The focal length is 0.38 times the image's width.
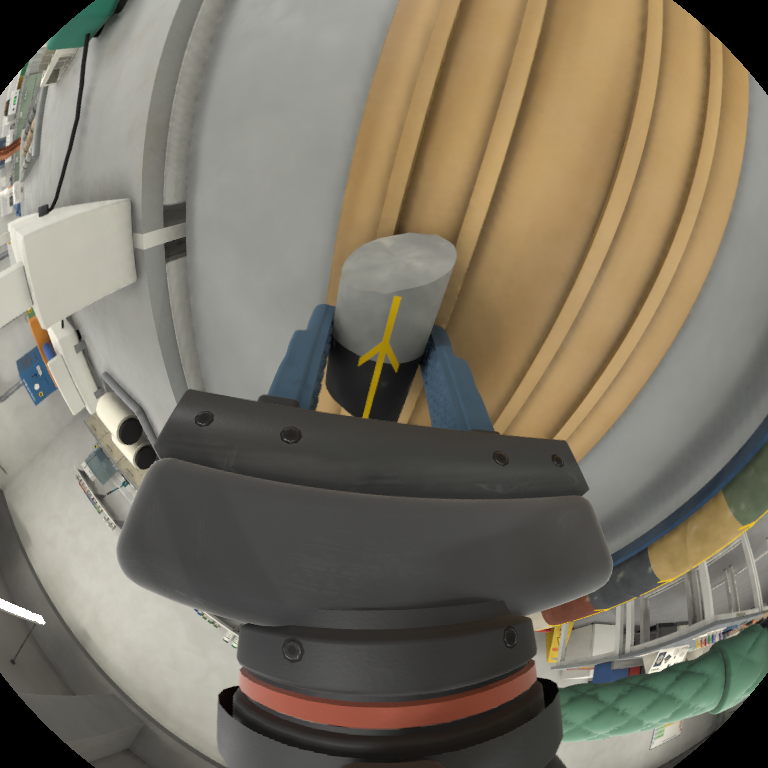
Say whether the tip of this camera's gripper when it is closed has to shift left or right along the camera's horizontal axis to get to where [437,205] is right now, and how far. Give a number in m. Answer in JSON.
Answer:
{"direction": "right", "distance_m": 0.031}

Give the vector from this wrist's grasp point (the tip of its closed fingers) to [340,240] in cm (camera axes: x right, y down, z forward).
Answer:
(-2.4, -6.0, 1.1)

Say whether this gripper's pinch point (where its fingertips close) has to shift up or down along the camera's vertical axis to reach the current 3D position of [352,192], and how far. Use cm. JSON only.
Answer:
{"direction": "up", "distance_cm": 8.3}

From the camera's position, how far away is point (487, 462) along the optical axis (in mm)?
65

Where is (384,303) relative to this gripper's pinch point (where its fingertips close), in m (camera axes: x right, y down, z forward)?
(0.003, -0.003, -0.041)

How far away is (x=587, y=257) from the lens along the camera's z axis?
0.366 ft

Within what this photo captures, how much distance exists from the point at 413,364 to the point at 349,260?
5.7 centimetres

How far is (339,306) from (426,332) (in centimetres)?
4.0

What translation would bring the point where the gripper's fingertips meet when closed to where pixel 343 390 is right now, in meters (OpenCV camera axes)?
(-0.017, 0.031, -0.009)

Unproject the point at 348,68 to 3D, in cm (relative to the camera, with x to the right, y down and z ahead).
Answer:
(-2.2, -19.3, 10.0)

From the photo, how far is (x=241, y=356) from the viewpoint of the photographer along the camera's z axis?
0.887ft

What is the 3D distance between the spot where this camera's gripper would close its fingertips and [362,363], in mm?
30

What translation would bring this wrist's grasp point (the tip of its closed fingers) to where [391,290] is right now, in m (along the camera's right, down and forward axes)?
(0.006, -0.008, -0.044)

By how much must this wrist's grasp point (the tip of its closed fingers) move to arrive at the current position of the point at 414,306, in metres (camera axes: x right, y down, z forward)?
(0.015, -0.002, -0.039)

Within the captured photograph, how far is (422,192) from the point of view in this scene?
0.130 meters

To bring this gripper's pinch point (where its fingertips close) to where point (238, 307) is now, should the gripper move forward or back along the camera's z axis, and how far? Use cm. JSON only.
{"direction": "forward", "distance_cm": 8.6}

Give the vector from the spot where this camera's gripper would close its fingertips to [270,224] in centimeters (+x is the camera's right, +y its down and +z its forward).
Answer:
(-8.1, -9.0, 3.0)

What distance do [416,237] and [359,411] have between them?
92mm

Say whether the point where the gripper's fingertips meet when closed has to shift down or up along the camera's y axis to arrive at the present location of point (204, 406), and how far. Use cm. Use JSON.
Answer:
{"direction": "down", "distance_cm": 3.3}

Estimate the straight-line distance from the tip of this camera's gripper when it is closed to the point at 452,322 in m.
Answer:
0.047
